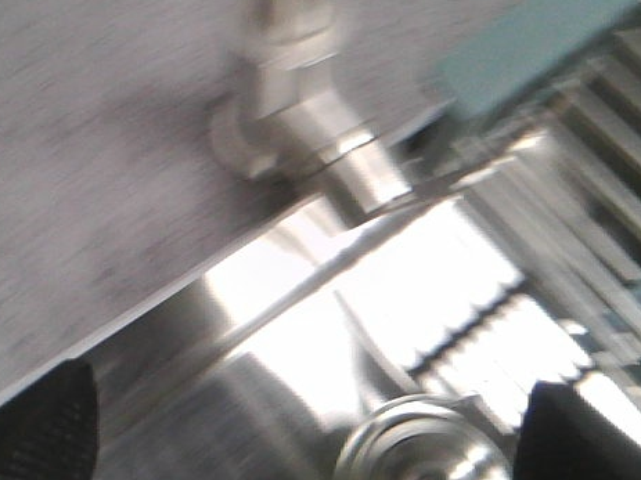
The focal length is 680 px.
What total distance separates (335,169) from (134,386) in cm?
15.0

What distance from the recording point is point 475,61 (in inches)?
12.69

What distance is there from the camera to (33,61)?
0.325m

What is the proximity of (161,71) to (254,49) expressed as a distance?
0.121 meters

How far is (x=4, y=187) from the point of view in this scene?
30.4 centimetres

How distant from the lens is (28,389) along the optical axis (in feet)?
0.317

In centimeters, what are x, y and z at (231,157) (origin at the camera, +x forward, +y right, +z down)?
(32.8, -4.3, -4.1)

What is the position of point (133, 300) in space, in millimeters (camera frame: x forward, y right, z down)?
(298, -83, 27)

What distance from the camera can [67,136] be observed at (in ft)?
1.039

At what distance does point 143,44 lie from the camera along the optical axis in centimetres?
34.0

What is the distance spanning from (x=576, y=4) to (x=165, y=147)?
0.210 metres

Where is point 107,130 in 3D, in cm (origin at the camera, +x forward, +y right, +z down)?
(32.1, -10.3, -5.3)

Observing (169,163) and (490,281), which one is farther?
(490,281)

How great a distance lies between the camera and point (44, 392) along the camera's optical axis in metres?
0.095

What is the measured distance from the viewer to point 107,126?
12.67 inches

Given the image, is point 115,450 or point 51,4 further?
point 115,450

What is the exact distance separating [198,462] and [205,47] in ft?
0.739

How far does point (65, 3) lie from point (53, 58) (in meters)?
0.033

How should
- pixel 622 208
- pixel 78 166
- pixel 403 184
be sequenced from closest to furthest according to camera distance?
pixel 403 184
pixel 78 166
pixel 622 208

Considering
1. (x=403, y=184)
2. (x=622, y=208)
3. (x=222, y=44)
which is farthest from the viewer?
(x=622, y=208)

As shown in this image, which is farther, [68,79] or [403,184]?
[68,79]

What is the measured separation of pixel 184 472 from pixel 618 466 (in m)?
0.324

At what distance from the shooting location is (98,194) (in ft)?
1.018
